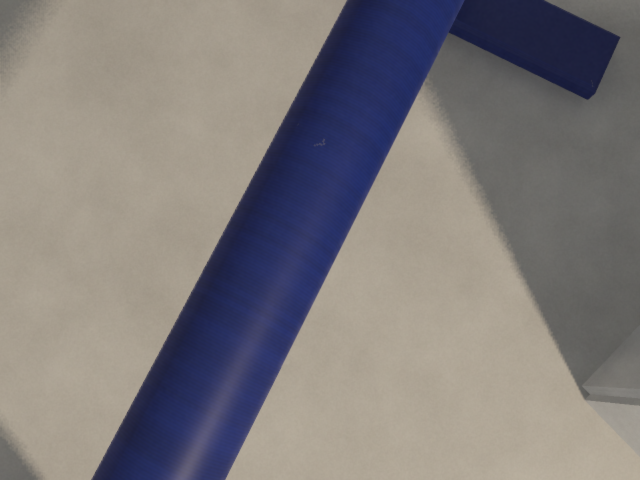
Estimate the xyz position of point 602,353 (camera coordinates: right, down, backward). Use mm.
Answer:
(121, 48, -315)

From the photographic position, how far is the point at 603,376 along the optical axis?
0.301 meters

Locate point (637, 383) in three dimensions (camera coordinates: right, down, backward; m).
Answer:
(0.115, 0.052, -0.267)

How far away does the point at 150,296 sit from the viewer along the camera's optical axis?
1.017 feet

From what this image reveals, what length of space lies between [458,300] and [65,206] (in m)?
0.173

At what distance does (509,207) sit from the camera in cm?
32.4

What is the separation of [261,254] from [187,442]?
0.034 meters

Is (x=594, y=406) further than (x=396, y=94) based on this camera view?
Yes

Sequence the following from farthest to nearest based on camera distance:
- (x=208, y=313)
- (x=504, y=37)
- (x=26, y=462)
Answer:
(x=504, y=37), (x=26, y=462), (x=208, y=313)

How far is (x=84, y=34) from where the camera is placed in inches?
12.93

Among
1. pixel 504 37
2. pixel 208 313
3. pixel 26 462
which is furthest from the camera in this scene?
pixel 504 37

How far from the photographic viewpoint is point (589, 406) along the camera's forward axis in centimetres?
31.1

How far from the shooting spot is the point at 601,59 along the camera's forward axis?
0.326 meters

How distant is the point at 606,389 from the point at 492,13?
0.167m

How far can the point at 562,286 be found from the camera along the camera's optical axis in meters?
0.319

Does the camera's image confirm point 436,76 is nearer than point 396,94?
No

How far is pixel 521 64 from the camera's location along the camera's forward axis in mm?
331

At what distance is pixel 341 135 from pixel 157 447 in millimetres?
63

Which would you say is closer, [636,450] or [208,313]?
[208,313]

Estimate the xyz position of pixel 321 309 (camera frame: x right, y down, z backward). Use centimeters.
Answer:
(0.1, 2.9, -31.3)

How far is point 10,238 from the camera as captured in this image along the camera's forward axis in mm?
311

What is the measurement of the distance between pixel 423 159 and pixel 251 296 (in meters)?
0.211

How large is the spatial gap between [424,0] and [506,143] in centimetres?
19.9
